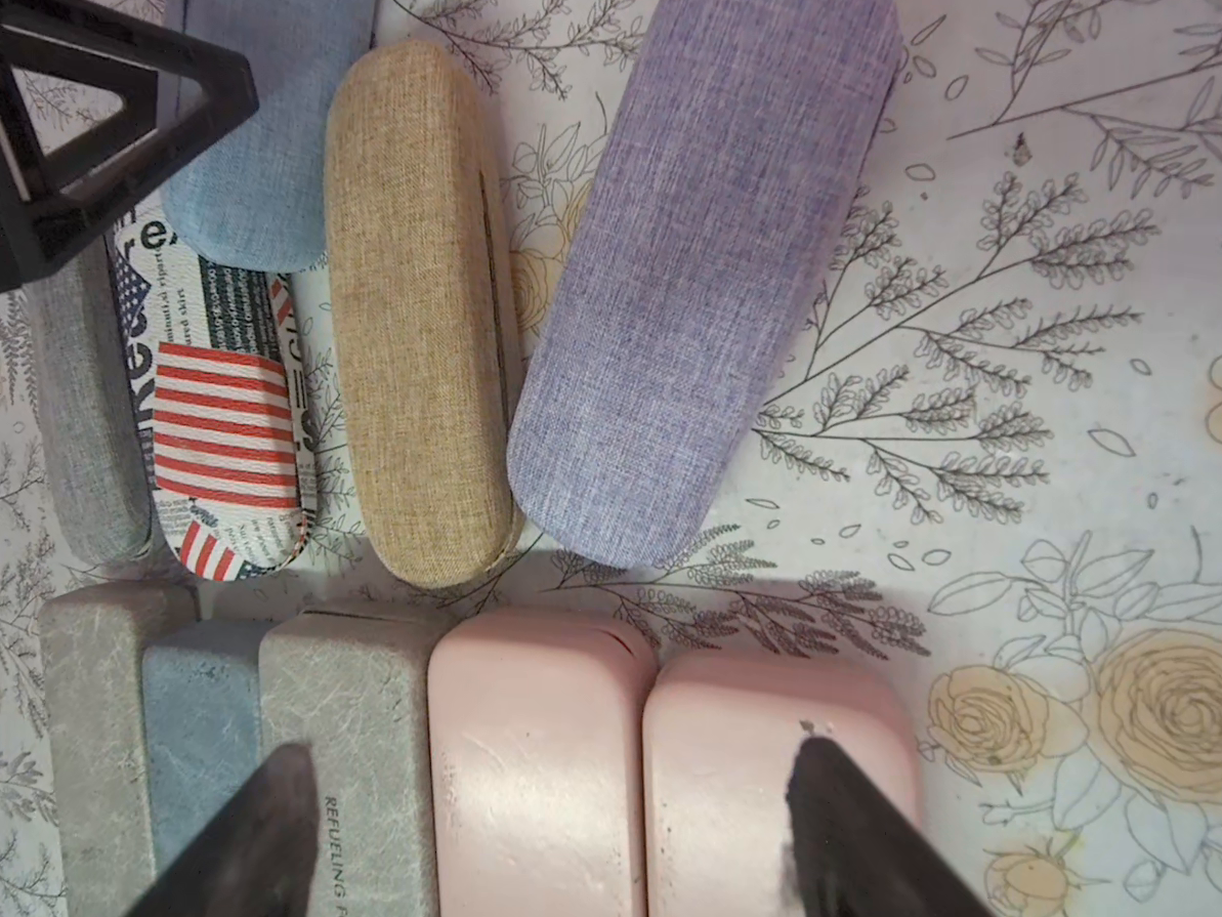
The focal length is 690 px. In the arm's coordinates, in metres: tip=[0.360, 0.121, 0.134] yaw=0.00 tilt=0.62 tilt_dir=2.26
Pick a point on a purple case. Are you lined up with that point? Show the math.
Purple case: pixel (706, 249)
Where the gripper would land if it went straight down: (728, 578)
Error right in the picture ≈ 0.000 m
Error up in the picture ≈ 0.088 m
Picture right, in the arm's axes = (cos(yaw), sin(yaw)) = (cos(0.00), sin(0.00)) = (1.000, 0.000)
Picture up, in the arm's axes = (-sin(yaw), cos(yaw)) = (0.000, 1.000)
Move = error right × picture right + error up × picture up = 0.000 × (1.000, 0.000) + 0.088 × (0.000, 1.000) = (0.000, 0.088) m
New position = tip + move = (0.360, 0.121) + (0.000, 0.088) = (0.360, 0.209) m
Length of the move = √(0.000² + 0.088²) = 0.088 m
Lined up (within 0.02 m)? 0.088 ≥ 0.02, so no
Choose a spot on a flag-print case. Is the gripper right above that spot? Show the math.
Flag-print case: pixel (226, 430)
Where the gripper would land if it went straight down: (728, 578)
Error right in the picture ≈ -0.176 m
Error up in the picture ≈ 0.040 m
Picture right, in the arm's axes = (cos(yaw), sin(yaw)) = (cos(0.00), sin(0.00)) = (1.000, 0.000)
Picture up, in the arm's axes = (-sin(yaw), cos(yaw)) = (0.000, 1.000)
Move = error right × picture right + error up × picture up = -0.176 × (1.000, 0.000) + 0.040 × (0.000, 1.000) = (-0.176, 0.040) m
New position = tip + move = (0.360, 0.121) + (-0.176, 0.040) = (0.184, 0.161) m
Length of the move = √((-0.176)² + 0.040²) = 0.180 m
Lined up (within 0.02 m)? 0.180 ≥ 0.02, so no
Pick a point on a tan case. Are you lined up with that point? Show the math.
Tan case: pixel (419, 313)
Where the gripper would land if it went straight down: (728, 578)
Error right in the picture ≈ -0.088 m
Error up in the picture ≈ 0.076 m
Picture right, in the arm's axes = (cos(yaw), sin(yaw)) = (cos(0.00), sin(0.00)) = (1.000, 0.000)
Picture up, in the arm's axes = (-sin(yaw), cos(yaw)) = (0.000, 1.000)
Move = error right × picture right + error up × picture up = -0.088 × (1.000, 0.000) + 0.076 × (0.000, 1.000) = (-0.088, 0.076) m
New position = tip + move = (0.360, 0.121) + (-0.088, 0.076) = (0.272, 0.197) m
Length of the move = √((-0.088)² + 0.076²) = 0.116 m
Lined up (within 0.02 m)? 0.116 ≥ 0.02, so no
